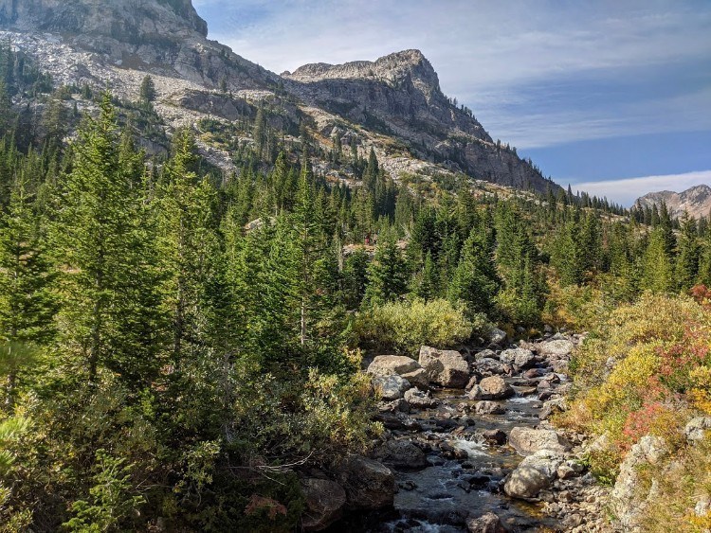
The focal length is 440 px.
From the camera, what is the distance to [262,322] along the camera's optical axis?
34469 millimetres

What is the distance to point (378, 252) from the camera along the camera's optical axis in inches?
2940

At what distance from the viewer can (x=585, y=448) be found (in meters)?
26.3

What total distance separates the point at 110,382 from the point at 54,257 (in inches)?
290

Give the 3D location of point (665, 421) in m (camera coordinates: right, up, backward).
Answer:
(13.46, -6.76, -19.08)

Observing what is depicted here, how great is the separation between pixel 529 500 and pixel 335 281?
4935 cm

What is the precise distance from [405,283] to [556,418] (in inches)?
1896

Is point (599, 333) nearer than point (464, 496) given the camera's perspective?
No

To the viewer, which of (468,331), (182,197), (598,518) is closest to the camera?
(598,518)

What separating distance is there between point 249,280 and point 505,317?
2025 inches

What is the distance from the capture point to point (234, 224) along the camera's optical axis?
216ft

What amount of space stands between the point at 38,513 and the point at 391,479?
15122 mm

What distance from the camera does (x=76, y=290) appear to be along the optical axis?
21.4m

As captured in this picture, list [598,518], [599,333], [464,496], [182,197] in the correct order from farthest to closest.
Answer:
[599,333], [182,197], [464,496], [598,518]

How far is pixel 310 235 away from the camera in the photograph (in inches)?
1583

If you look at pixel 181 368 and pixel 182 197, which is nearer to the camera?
pixel 181 368

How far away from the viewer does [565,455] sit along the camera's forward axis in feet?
83.1

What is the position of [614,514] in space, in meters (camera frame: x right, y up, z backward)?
(10.86, -10.40, -18.38)

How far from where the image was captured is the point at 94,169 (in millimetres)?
22047

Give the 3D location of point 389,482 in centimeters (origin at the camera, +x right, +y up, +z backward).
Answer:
(173, -1109, -2252)

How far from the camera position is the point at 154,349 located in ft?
72.2

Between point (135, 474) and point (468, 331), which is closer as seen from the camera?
point (135, 474)

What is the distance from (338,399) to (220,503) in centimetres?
864
